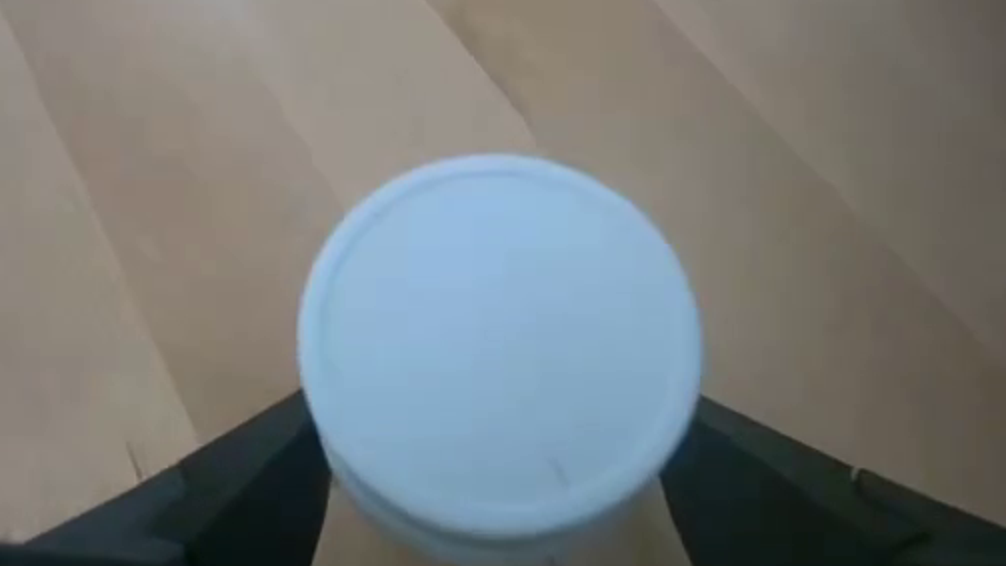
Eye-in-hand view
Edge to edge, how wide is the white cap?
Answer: To grasp the white cap, the gripper must open about 4.8 cm.
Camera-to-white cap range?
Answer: The photo places the white cap at a depth of 7.8 cm.
